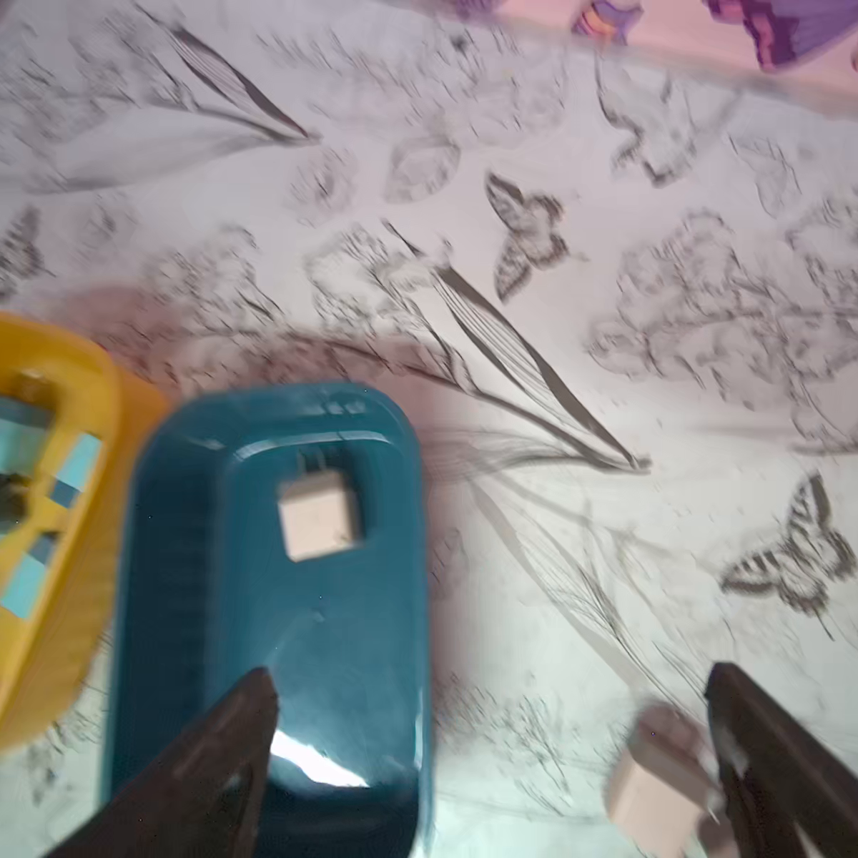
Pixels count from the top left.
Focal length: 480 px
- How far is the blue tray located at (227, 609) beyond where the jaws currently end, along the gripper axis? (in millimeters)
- ~164 millimeters.
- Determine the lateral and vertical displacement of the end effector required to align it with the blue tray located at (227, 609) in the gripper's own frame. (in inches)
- 6.8 inches left and 6.0 inches down.
